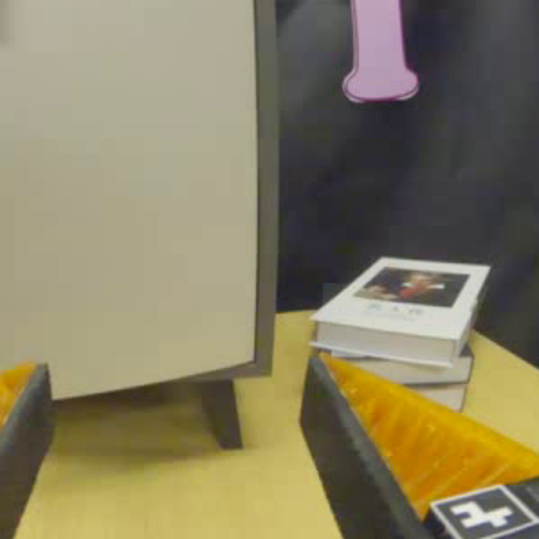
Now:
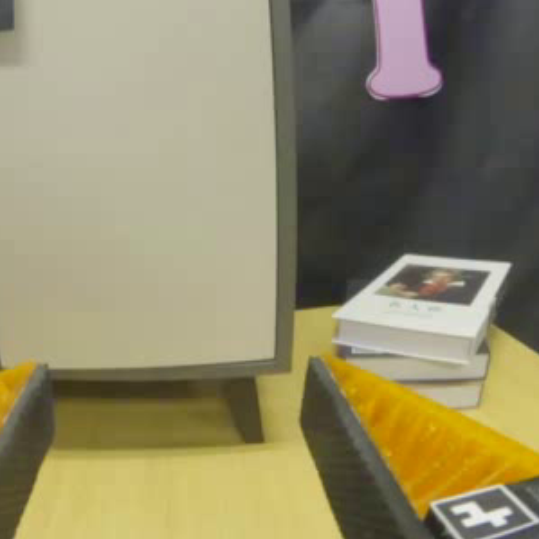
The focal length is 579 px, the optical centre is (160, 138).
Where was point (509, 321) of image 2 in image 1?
[488, 325]
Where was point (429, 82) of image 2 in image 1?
[406, 85]
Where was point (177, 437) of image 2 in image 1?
[153, 444]
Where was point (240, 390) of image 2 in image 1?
[218, 395]
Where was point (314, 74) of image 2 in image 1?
[292, 74]
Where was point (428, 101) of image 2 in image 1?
[404, 105]
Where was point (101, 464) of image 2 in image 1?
[75, 472]
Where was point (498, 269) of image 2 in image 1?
[477, 272]
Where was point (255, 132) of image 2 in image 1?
[237, 122]
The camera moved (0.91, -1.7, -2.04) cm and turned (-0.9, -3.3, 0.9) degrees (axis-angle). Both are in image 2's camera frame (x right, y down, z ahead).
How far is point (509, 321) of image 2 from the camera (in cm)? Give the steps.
Same point in image 1: (488, 325)
Lens distortion: too large to triangulate
Depth by eye ≈ 101.0 cm
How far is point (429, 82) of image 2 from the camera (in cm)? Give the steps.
Same point in image 1: (406, 85)
Lens distortion: too large to triangulate
Depth by eye ≈ 97.7 cm
